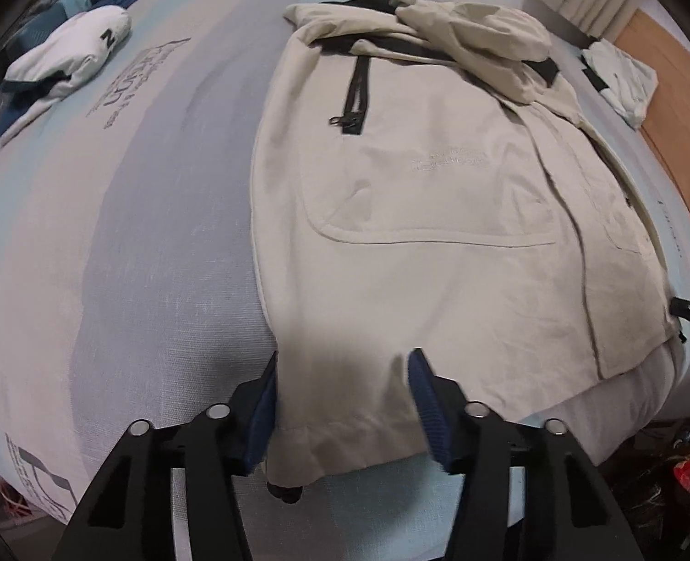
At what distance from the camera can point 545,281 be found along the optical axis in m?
0.16

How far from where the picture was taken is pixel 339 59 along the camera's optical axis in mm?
239

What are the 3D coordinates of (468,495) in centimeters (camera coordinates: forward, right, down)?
(4.5, 2.7, 4.7)

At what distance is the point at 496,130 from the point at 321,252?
0.20 m

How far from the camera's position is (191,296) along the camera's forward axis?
0.13 m

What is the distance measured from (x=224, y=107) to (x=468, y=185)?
0.20 meters

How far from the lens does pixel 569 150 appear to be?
21.6 cm

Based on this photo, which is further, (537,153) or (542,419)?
(537,153)

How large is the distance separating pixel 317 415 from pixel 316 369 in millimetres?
22

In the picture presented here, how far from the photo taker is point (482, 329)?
0.14 metres

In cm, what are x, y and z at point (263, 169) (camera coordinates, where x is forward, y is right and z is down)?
(16.2, -5.1, -6.9)

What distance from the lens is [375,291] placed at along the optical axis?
143 millimetres

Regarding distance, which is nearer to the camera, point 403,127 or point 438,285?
point 438,285

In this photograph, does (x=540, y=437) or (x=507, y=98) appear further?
(x=507, y=98)

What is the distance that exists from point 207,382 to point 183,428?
5.0 centimetres

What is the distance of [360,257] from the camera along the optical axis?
0.15m

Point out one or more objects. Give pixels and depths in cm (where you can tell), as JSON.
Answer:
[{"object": "bed sheet", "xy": [156, 228], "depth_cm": 14.5}, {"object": "white garment", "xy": [69, 66]}, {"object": "wooden board", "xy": [679, 117]}, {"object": "beige hooded jacket", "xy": [432, 228], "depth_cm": 16.0}]

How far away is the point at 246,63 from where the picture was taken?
225 mm
